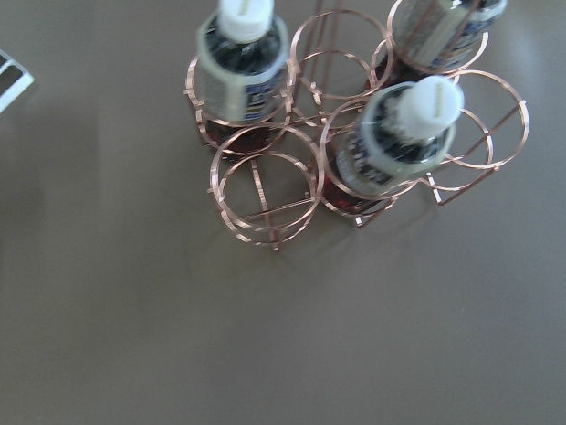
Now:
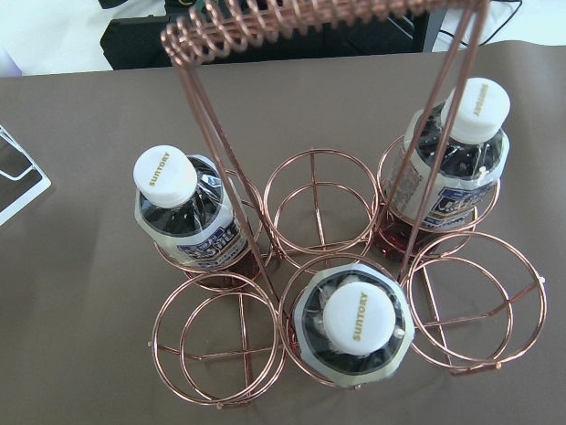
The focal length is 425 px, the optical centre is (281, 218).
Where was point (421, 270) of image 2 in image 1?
hidden
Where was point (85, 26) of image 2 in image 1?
out of view
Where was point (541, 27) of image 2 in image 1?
out of view
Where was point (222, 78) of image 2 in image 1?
out of view
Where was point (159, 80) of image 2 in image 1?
out of view
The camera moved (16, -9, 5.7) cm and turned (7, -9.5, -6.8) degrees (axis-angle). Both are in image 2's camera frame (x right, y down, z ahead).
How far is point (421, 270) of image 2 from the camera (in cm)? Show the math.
Match in image 1: hidden, so can't triangulate
Depth ≈ 40.6 cm
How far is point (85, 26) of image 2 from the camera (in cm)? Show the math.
Match in image 1: out of view, so can't triangulate
Depth ≈ 69.6 cm
